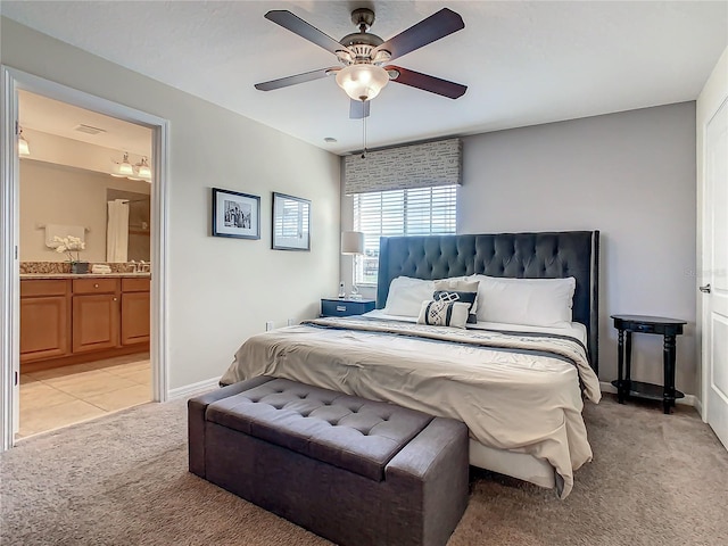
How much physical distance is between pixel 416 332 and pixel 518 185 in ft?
7.31

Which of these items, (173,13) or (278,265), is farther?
(278,265)

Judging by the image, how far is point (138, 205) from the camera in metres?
5.60

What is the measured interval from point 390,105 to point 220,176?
167 cm

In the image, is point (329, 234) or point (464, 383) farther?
point (329, 234)

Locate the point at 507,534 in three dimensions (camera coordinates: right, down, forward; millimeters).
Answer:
(597, 1083, 1646)

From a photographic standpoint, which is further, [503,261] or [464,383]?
[503,261]

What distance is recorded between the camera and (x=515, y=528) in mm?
1686

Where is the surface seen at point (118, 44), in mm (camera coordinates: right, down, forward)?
(-1597, -1486, 2586)

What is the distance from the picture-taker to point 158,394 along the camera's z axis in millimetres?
3180

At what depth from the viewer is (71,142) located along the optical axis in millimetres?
4676

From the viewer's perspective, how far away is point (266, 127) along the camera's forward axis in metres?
4.07

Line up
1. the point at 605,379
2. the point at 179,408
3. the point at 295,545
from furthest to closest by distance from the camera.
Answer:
the point at 605,379
the point at 179,408
the point at 295,545

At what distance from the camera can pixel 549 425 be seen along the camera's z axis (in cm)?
168

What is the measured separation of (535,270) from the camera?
3748 mm

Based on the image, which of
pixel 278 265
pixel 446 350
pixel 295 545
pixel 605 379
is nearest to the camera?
pixel 295 545

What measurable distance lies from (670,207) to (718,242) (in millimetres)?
833

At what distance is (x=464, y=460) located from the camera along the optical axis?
5.78ft

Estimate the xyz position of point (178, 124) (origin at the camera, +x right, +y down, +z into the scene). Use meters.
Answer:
(-1.54, -1.23, 3.28)

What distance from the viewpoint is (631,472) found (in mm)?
2152

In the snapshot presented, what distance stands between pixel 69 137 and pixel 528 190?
16.8 ft

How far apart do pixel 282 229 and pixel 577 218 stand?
9.66ft

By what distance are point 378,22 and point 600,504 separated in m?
2.76
